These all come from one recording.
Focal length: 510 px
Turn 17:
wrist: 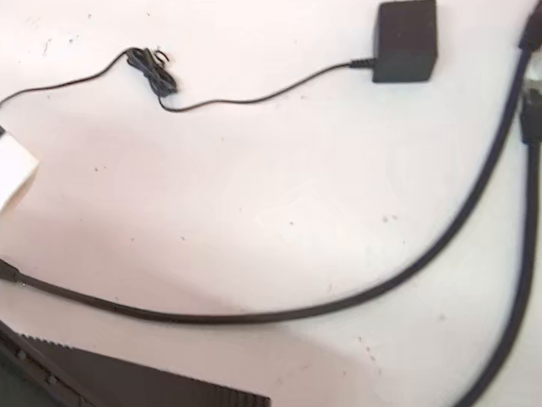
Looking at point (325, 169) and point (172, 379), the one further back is point (325, 169).
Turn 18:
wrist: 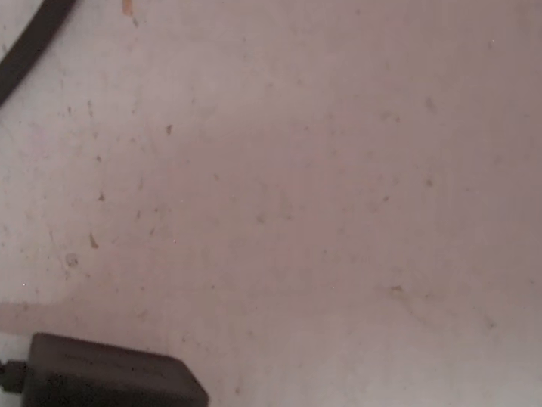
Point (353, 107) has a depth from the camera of 13cm.
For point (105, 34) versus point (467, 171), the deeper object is point (467, 171).
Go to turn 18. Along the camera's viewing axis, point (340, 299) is 13cm out.
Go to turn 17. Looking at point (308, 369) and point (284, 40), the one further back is point (284, 40).
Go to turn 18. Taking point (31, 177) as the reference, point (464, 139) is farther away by 4cm.
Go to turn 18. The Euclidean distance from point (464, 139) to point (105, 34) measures 8cm.
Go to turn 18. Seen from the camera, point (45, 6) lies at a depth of 10cm.
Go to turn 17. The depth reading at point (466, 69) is 43cm.
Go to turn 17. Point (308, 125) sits 41cm from the camera.
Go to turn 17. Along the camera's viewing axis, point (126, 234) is 36cm out.
